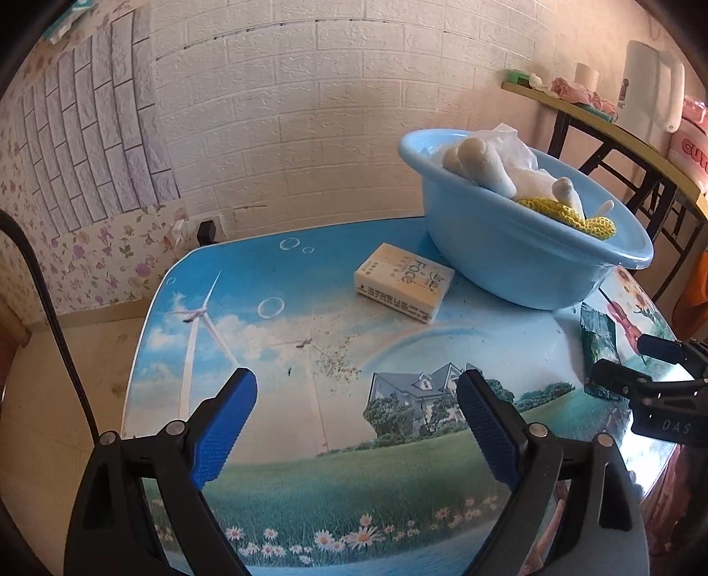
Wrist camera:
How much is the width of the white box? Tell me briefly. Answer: Best guess: 61 mm.
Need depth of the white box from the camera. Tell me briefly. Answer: Maybe 183 mm.
